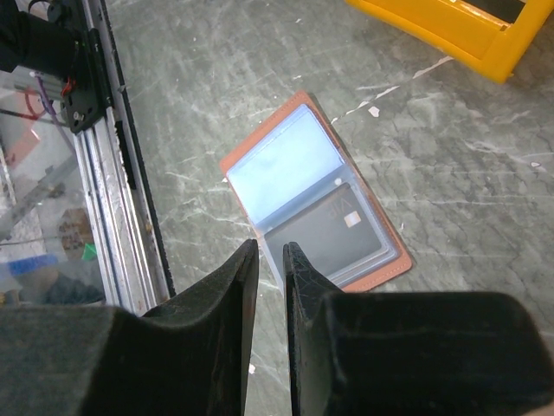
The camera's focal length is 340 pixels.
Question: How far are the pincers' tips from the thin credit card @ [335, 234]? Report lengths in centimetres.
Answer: 11.1 centimetres

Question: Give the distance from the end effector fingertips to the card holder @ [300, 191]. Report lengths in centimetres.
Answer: 12.5 centimetres

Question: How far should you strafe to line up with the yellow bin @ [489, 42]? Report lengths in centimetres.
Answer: 11.0 centimetres to the right

